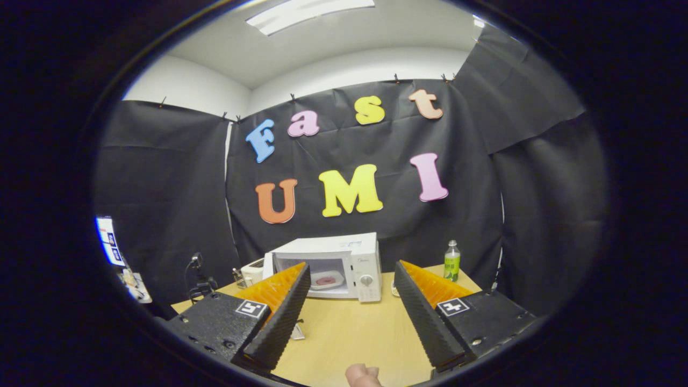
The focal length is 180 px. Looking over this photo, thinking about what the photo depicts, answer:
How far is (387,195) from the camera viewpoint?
3.019ft

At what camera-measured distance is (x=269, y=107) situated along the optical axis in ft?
3.551

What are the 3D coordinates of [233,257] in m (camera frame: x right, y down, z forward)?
(-0.809, 0.488, 0.956)

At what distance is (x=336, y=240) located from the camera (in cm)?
76.3

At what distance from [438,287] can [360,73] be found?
156.3 centimetres

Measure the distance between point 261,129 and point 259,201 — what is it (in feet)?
1.976

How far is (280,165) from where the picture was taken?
3.454 feet

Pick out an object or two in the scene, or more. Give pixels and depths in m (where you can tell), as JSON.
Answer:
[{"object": "microwave oven", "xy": [344, 266]}, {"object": "dark stand", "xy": [198, 282]}, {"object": "wooden table", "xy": [349, 333]}, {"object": "green-labelled bottle", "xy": [452, 260], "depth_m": 0.496}]

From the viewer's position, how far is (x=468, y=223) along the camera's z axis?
2.580 ft

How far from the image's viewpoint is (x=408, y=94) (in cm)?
90.4

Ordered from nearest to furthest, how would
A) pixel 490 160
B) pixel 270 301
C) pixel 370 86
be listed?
pixel 270 301 → pixel 490 160 → pixel 370 86

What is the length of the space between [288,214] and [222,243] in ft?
1.921

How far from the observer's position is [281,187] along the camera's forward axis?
3.371 feet

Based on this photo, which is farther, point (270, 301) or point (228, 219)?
point (228, 219)

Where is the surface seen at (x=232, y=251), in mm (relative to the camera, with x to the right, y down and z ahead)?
(-810, 443, 964)

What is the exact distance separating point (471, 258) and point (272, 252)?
3.499 feet

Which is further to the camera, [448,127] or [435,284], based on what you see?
[448,127]

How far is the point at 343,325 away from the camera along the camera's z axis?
391 mm
